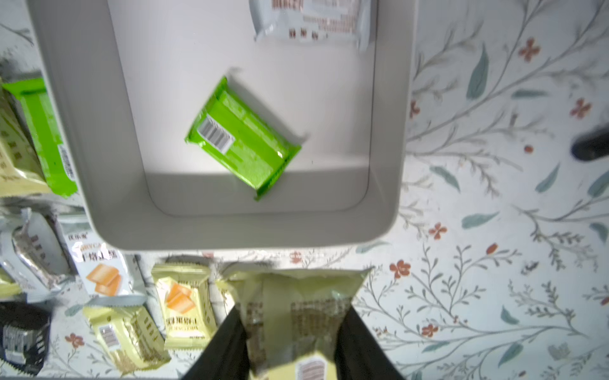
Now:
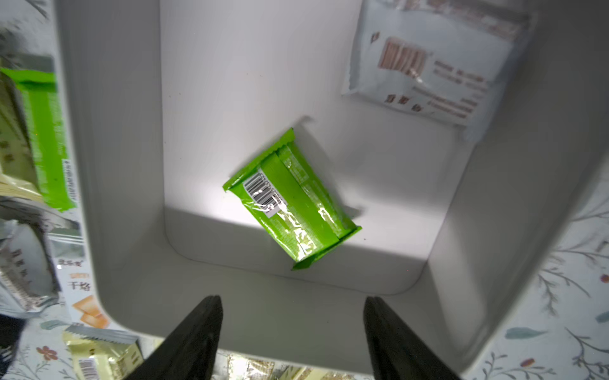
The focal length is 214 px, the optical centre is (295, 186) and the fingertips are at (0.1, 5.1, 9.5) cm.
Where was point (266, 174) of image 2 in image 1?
[213, 117]
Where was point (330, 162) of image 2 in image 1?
[268, 103]
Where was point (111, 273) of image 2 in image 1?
[104, 214]
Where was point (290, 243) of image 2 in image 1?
[247, 173]
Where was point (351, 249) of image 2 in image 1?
[304, 174]
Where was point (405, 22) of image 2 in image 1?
out of view
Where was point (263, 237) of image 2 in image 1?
[229, 180]
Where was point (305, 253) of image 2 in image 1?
[261, 179]
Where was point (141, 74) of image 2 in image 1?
[102, 59]
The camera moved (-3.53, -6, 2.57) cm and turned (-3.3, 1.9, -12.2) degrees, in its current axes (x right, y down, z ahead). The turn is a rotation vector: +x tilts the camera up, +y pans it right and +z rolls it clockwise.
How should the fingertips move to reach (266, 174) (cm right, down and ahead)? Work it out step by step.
Same point in image 1: (213, 117)
Lens distortion: small
Without the rotation = (213, 117) rotated by (3.3, -1.9, 12.2) degrees = (221, 85)
Shift in y = 85 − 174 = -89 px
Pixels from centre = 85 − 186 = -101 px
Depth = (focal length × move down − pixels from centre × move ahead) ÷ shift = (214 × (-6) − (-101) × 2.57) ÷ (-89) = (-1284 − (-259.57)) ÷ (-89) = -1024.43 ÷ (-89) = 11.5 cm
Right of the camera = (x − centre x) × depth ÷ focal length = (266 − 295) × 11.5 ÷ 214 = -1.6 cm
Down from the camera = (y − centre y) × depth ÷ focal length = (174 − 186) × 11.5 ÷ 214 = -0.6 cm
Offset = (right, down, depth) − fingertips = (-1.6, -0.6, 11.5) − (0.1, 5.1, 9.5) = (-1.7, -5.7, 2.0) cm
If I closed now, would that point be between the fingertips? no
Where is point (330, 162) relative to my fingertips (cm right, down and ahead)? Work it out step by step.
Same point in image 1: (268, 103)
Lens distortion: small
Without the rotation = (268, 103) rotated by (3.3, -1.9, 12.2) degrees = (280, 83)
Shift in y = 83 − 162 = -79 px
Pixels from centre = 83 − 186 = -103 px
Depth = (focal length × move down − pixels from centre × move ahead) ÷ shift = (214 × (-6) − (-103) × 2.57) ÷ (-79) = (-1284 − (-264.71)) ÷ (-79) = -1019.29 ÷ (-79) = 12.9 cm
Right of the camera ≈ 2.2 cm
Down from the camera ≈ -1.3 cm
Offset = (right, down, depth) − fingertips = (2.2, -1.3, 12.9) − (0.1, 5.1, 9.5) = (2.1, -6.4, 3.4) cm
If I closed now, would that point be between the fingertips? no
